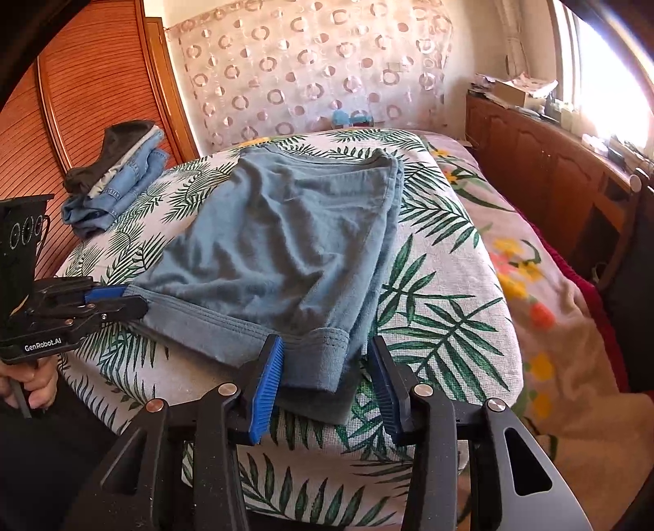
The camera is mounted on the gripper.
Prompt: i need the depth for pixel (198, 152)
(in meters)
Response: Depth: 2.04 m.

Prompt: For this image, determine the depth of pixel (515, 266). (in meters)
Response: Its depth is about 0.43 m.

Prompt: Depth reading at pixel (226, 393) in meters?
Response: I'd say 0.07 m.

